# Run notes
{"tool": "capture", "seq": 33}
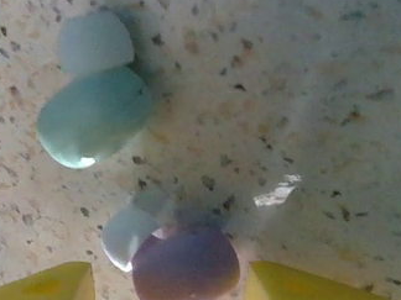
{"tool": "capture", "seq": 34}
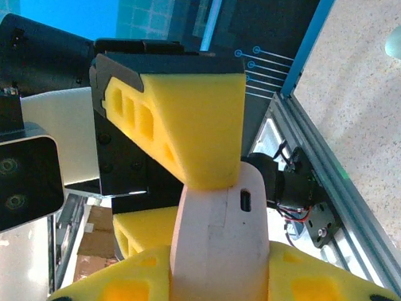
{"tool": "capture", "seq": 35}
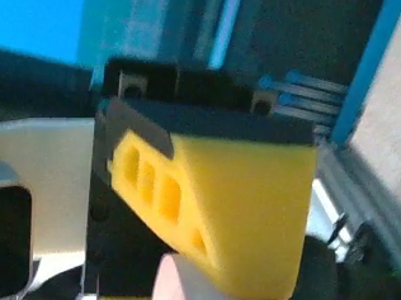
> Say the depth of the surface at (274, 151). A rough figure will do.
around 111 mm
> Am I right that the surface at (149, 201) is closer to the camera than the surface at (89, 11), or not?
yes
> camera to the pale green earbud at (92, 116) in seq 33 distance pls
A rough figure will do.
around 75 mm
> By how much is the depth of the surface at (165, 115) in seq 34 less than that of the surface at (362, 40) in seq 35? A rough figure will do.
655 mm
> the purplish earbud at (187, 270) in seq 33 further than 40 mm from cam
yes
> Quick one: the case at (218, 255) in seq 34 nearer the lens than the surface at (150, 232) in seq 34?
yes
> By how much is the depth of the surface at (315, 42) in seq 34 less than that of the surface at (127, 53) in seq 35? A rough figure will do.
101 mm
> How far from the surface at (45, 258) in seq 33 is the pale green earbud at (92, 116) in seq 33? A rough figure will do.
around 58 mm
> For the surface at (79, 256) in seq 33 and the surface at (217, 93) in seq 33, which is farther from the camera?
the surface at (79, 256) in seq 33
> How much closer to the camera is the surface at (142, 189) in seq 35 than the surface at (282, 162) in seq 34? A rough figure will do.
540 mm
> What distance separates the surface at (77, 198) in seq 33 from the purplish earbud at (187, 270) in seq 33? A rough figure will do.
around 31 mm
